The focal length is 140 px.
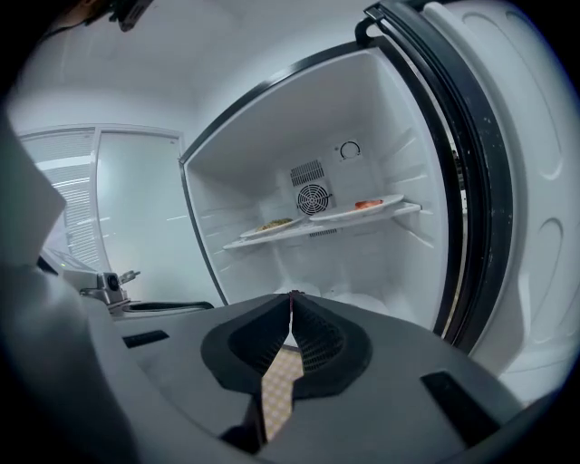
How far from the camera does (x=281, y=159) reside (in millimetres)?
347

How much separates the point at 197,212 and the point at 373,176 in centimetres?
39.2

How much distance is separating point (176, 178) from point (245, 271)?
1.509 meters

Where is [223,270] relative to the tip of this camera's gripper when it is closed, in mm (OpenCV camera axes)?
(-142, 43, 169)

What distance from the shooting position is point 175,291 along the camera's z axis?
94.0 centimetres

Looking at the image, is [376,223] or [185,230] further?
[185,230]

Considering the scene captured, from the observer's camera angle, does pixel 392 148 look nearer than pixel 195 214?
Yes

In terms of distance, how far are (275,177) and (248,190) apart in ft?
0.296

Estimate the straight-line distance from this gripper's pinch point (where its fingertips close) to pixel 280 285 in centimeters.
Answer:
35.0

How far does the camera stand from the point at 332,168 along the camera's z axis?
0.314 meters

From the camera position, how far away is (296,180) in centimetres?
35.9

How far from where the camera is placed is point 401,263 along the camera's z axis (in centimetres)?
24.7

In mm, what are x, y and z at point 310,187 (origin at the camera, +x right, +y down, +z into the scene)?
(49, -101, 339)

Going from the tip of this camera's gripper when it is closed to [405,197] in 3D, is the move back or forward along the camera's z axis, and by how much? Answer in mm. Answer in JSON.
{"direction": "forward", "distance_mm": 60}

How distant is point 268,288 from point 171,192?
1437 millimetres

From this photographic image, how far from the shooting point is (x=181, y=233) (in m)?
1.129

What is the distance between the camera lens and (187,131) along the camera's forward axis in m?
1.239

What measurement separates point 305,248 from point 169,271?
1296 millimetres

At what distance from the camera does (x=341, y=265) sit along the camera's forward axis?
358 mm

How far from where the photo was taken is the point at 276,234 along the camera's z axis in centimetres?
22.7

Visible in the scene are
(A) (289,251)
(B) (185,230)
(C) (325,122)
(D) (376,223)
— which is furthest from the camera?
(B) (185,230)

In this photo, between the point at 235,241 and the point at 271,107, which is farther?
the point at 235,241

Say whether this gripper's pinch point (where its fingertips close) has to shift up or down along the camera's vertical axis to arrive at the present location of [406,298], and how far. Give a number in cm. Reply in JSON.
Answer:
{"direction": "down", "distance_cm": 9.3}

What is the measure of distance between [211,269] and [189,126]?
204.2 centimetres

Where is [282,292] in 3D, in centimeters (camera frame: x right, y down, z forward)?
(-2.7, 19.9, 39.0)

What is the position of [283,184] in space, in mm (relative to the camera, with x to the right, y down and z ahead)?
(-23, -120, 378)

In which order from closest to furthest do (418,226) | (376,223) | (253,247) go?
(418,226)
(376,223)
(253,247)
